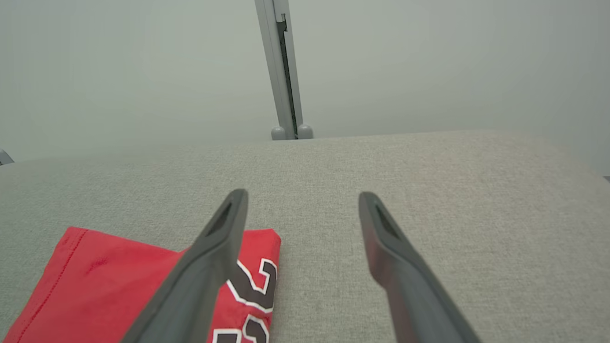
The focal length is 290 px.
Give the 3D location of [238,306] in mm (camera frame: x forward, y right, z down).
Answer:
(189, -46, 92)

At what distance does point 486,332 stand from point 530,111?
662mm

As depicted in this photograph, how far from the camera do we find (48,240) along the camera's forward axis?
318 mm

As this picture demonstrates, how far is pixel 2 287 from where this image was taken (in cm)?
27.1

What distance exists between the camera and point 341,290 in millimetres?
230

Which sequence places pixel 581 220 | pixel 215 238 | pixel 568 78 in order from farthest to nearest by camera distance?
pixel 568 78
pixel 581 220
pixel 215 238

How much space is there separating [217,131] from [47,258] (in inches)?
20.91

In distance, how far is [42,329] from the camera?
19.4 centimetres

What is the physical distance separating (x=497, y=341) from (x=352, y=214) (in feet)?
0.51

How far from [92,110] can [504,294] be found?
98.5 centimetres

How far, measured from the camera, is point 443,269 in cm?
23.6

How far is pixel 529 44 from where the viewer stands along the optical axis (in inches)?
22.55

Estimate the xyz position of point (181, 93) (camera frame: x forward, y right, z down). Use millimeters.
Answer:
(728, -316, -199)

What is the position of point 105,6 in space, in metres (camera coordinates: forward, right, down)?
(0.622, -0.442, -0.367)

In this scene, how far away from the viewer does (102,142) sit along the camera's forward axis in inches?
33.49

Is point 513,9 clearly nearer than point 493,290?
No

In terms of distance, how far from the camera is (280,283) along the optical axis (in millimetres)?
241

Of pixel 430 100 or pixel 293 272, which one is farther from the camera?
pixel 430 100

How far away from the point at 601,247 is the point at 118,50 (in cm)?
91.3

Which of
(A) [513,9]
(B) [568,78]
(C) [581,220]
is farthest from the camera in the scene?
(B) [568,78]

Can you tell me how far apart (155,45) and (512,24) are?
77.0 cm

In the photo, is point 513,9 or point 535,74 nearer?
point 513,9

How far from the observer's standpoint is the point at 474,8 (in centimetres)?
55.1
